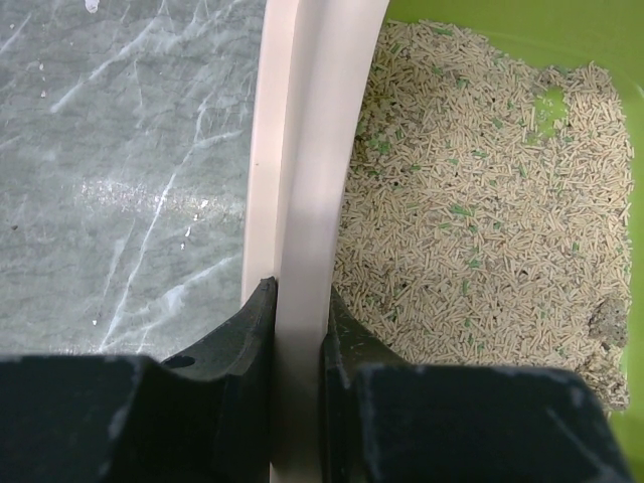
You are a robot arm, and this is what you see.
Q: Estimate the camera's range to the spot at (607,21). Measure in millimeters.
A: That's 232 millimeters.
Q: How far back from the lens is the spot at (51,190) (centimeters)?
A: Somewhere near 22.8 centimeters.
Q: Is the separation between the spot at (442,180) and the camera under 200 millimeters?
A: no
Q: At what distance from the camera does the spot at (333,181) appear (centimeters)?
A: Depth: 8.8 centimeters.
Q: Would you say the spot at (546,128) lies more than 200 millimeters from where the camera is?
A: yes
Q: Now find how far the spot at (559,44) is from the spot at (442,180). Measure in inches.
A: About 4.6 inches.
